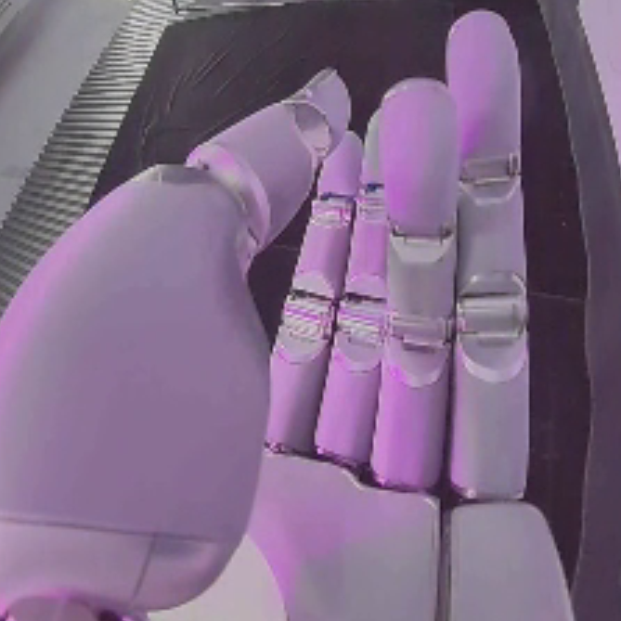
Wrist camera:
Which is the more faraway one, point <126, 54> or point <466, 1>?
point <126, 54>

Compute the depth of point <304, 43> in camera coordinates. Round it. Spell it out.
one hundred three centimetres

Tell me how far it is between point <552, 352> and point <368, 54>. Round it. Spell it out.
seventy-seven centimetres

